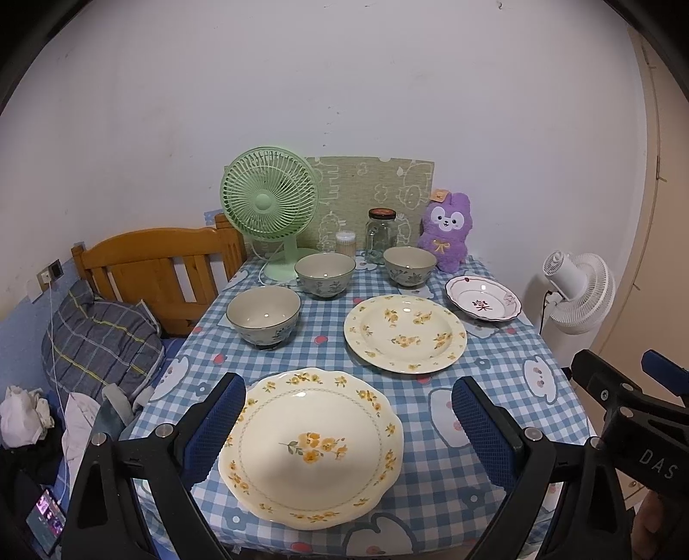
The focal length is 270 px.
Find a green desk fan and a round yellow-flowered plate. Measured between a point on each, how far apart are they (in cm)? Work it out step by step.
Green desk fan: pixel (271, 206), depth ≈ 49.2 cm
Round yellow-flowered plate: pixel (405, 333), depth ≈ 45.8 cm
Offset in the image plane ≈ 35.3 cm
Depth offset = 49.2 − 45.8 = 3.4 cm
Total distance = √(offset in the image plane² + depth offset²) = √(35.3² + 3.4²) = 35.5 cm
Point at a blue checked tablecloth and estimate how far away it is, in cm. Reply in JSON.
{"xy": [331, 344], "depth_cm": 44.3}
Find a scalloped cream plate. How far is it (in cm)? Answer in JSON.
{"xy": [310, 442], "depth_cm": 28.5}
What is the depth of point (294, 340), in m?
0.455
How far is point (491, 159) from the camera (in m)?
0.605
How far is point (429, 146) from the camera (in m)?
0.605
